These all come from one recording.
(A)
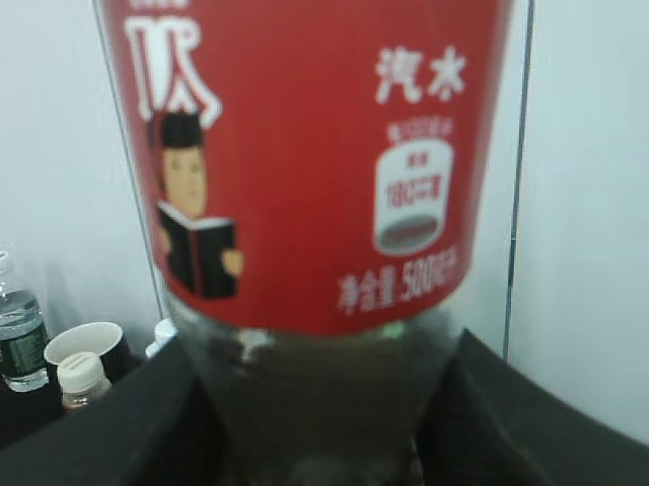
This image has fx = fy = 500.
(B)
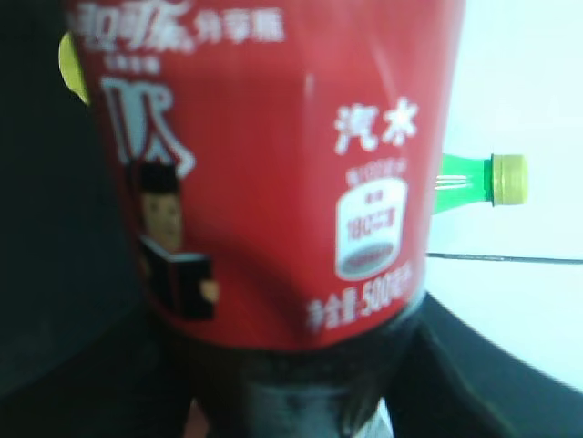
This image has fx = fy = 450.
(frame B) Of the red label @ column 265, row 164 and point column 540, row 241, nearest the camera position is the red label @ column 265, row 164.
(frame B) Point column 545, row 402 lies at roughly 6 cm from the camera.
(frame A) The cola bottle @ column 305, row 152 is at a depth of 5 cm.
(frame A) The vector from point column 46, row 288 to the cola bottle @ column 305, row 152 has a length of 75 cm.
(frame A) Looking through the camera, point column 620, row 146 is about 37 cm away.
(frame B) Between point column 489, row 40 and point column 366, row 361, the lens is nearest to point column 366, row 361.
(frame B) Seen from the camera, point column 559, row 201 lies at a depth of 34 cm.
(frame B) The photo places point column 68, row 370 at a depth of 7 cm.
